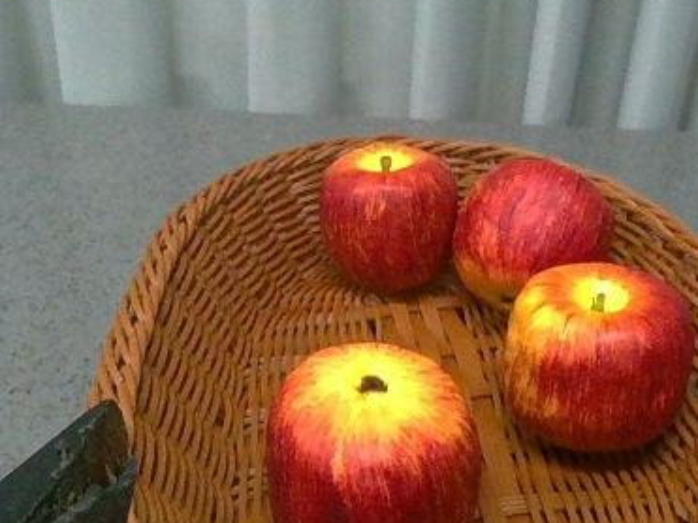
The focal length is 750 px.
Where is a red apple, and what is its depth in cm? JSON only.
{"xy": [371, 431], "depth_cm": 21.3}
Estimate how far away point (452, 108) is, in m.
0.668
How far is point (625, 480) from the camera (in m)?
0.277
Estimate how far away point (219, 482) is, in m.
0.263
